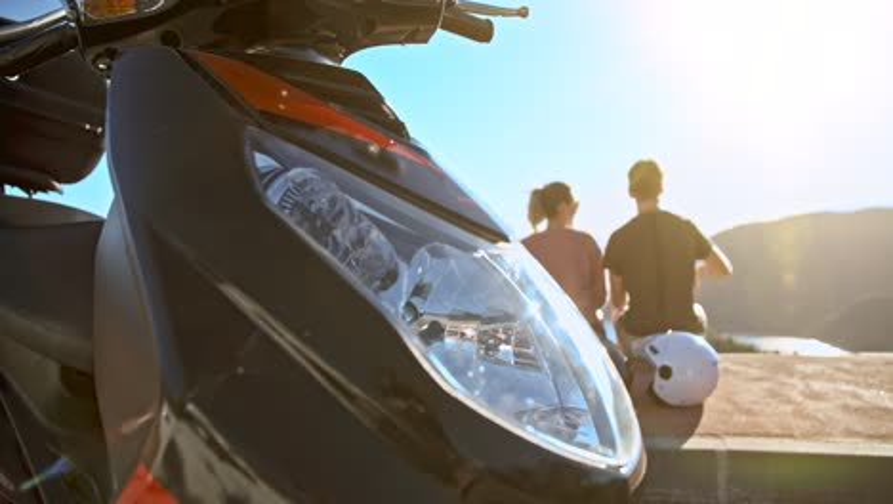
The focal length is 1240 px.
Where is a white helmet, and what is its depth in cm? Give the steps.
Location: (684, 367)
Endpoints: (663, 335), (703, 401)
Span in pixels = √((703 − 663)² + (401 − 335)²) = 77 px
Actual span ≈ 25.4 cm
Distance = focal length × actual span / span in pixels = 1240 × 25.4 / 77 = 409.0 cm
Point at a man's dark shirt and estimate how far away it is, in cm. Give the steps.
Location: (659, 272)
Endpoints: (655, 210), (663, 331)
Span in pixels = √((663 − 655)² + (331 − 210)²) = 121 px
Actual span ≈ 43.5 cm
Distance = focal length × actual span / span in pixels = 1240 × 43.5 / 121 = 445.8 cm
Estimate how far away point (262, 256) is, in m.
1.946
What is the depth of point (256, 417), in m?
1.912
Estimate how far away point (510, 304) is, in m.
1.988
